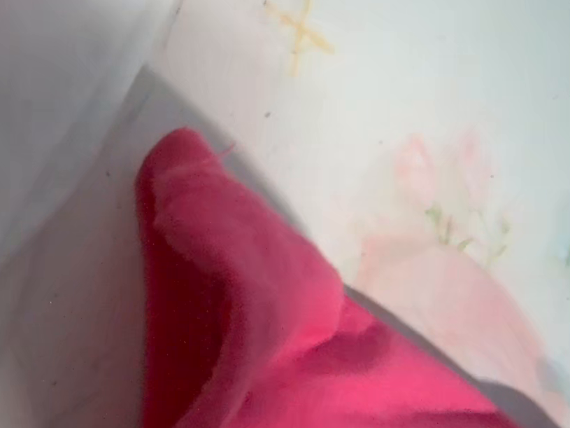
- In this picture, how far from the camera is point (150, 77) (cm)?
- 11.9 cm.
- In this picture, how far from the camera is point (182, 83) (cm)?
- 12.6 cm.
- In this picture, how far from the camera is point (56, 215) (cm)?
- 9.9 cm.
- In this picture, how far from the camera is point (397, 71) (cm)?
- 19.6 cm.
